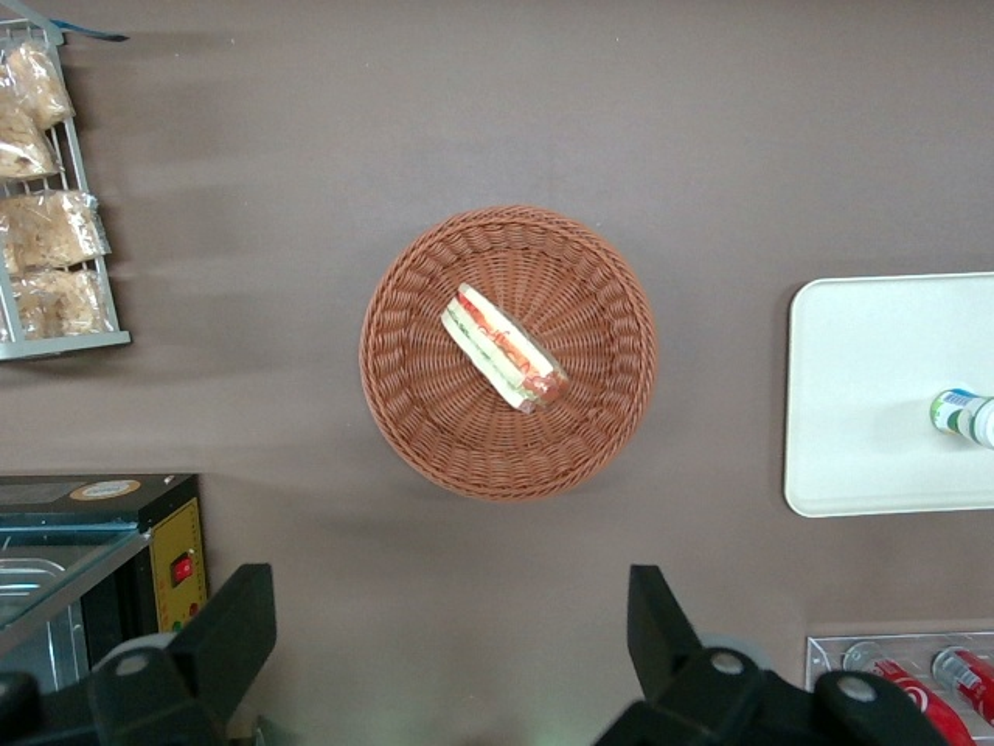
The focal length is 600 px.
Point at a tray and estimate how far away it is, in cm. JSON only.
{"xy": [870, 389], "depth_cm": 64.9}
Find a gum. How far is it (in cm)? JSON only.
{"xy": [963, 415], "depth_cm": 60.9}
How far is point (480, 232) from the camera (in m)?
0.575
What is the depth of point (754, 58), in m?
0.595
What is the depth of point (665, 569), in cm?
67.4
